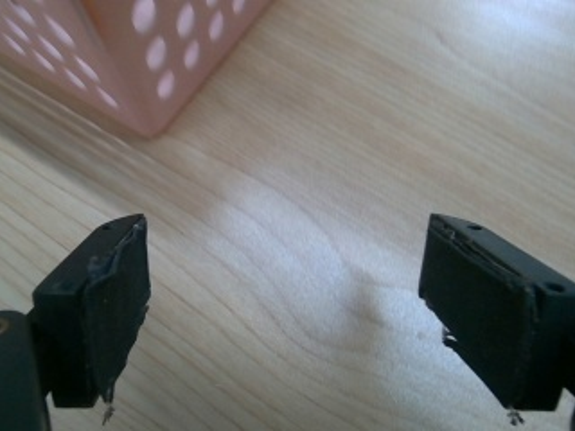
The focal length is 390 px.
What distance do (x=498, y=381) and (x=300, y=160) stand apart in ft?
0.314

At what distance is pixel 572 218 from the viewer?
0.148 meters

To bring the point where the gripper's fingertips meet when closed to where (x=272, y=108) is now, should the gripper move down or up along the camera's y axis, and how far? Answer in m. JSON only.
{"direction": "up", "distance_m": 0.049}

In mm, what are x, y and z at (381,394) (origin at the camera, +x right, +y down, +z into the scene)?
(29, 56, 126)

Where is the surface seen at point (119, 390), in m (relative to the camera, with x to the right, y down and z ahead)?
(-0.054, 0.057, 0.121)

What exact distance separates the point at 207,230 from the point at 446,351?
0.089m

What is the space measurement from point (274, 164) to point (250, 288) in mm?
47

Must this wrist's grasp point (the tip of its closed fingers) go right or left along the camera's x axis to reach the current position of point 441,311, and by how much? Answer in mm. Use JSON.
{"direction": "right", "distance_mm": 37}

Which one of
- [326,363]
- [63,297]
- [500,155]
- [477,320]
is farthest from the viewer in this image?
[500,155]

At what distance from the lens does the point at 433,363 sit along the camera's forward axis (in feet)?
0.426

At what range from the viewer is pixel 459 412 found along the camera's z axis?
0.413 feet

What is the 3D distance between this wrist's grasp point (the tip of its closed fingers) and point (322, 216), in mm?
34

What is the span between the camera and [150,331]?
0.127 metres

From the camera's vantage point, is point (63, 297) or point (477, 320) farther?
point (477, 320)

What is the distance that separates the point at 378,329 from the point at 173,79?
110 millimetres

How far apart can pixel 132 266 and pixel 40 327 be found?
24 millimetres

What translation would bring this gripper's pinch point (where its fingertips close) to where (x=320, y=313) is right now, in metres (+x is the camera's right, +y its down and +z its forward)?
(0.013, 0.026, 0.020)

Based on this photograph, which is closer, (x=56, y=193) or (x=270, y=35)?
(x=56, y=193)

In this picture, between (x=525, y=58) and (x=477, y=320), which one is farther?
(x=525, y=58)

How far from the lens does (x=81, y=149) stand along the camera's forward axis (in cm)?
14.6

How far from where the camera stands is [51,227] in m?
0.136

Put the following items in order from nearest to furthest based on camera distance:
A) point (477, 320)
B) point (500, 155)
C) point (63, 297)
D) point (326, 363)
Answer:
point (63, 297) < point (477, 320) < point (326, 363) < point (500, 155)

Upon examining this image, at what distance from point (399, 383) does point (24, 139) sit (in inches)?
6.48

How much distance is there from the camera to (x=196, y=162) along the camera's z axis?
0.147 m

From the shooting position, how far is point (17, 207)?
0.137 m

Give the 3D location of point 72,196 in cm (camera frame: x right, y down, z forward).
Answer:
(-8.1, -0.7, 14.0)

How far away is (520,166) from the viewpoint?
0.154 metres
